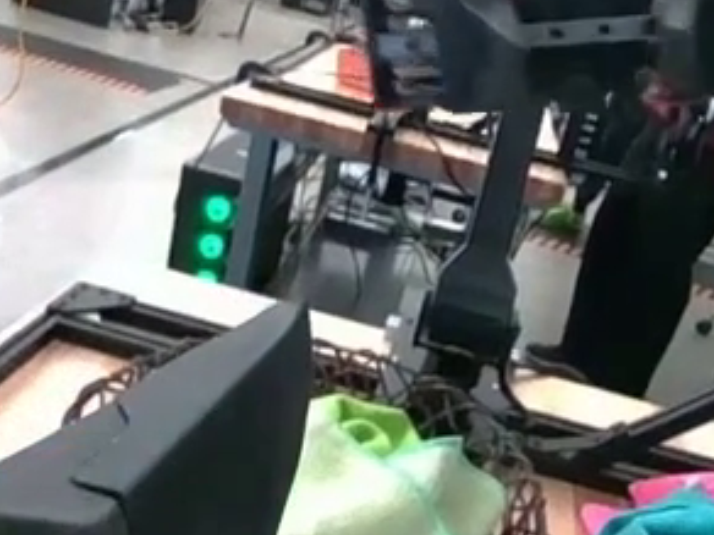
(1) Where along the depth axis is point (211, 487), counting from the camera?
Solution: Approximately 3.0 inches
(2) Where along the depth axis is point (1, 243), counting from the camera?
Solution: Approximately 111.5 inches
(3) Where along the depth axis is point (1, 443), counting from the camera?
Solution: Approximately 25.9 inches
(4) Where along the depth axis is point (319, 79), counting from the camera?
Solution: Approximately 79.9 inches
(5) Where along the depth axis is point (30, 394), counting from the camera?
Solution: Approximately 28.1 inches
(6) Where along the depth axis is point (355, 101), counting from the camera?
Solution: Approximately 75.4 inches
